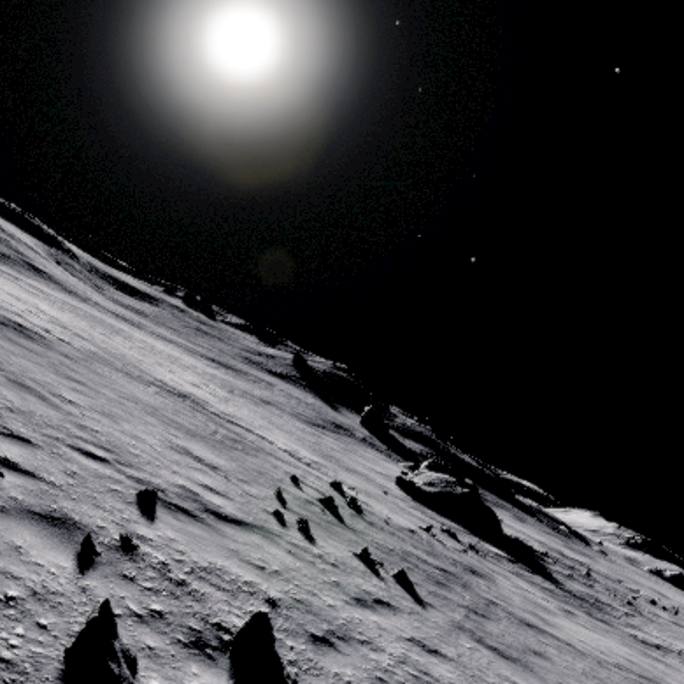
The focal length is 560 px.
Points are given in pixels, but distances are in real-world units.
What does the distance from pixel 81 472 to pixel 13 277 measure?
27.8 metres

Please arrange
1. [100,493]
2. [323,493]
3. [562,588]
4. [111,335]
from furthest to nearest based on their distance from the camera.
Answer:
1. [111,335]
2. [562,588]
3. [323,493]
4. [100,493]

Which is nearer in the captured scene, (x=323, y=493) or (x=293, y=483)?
(x=293, y=483)

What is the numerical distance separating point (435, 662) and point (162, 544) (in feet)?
12.8

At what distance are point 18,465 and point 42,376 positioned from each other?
560cm

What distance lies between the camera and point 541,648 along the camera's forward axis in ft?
37.6

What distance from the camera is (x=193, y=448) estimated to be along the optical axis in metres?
12.2

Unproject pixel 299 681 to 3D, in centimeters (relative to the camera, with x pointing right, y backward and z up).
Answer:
(-40, -505, -302)

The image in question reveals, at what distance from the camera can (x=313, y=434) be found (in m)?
37.1

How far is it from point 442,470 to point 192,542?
30.9 metres

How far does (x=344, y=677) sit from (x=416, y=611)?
13.0ft

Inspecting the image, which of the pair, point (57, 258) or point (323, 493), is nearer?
point (323, 493)

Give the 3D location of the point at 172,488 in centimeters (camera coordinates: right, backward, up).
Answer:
(-264, -853, -228)

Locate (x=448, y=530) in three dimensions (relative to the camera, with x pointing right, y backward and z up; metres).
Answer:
(4.19, -23.50, -7.64)

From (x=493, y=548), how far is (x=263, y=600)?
23275mm

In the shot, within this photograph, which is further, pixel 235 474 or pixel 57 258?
pixel 57 258

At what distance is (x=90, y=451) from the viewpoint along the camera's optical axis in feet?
26.4

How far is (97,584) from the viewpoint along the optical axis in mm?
4687

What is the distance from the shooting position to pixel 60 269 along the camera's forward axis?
212 feet

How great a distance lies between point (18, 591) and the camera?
3982 mm

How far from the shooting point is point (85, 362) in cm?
1555

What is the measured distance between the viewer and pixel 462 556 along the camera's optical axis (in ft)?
59.9

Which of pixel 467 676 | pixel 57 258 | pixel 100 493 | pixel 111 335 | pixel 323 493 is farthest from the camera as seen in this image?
pixel 57 258
